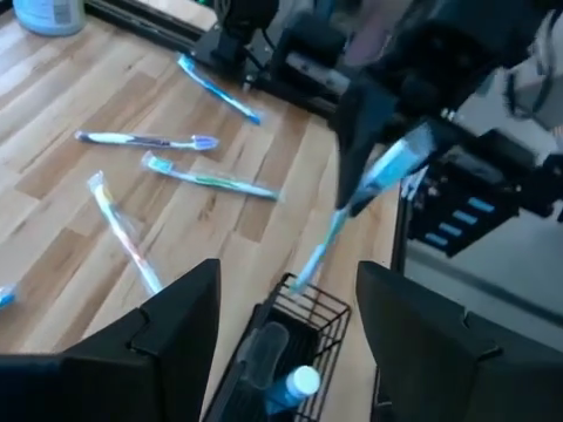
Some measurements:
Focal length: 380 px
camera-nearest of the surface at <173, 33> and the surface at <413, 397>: the surface at <413, 397>
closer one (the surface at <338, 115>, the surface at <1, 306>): the surface at <338, 115>
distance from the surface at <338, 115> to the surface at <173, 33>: 0.543 m
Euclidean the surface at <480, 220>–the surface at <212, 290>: 0.787 m
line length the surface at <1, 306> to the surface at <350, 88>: 0.387 m
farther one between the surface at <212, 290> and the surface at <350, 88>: the surface at <350, 88>
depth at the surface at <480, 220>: 0.765 m
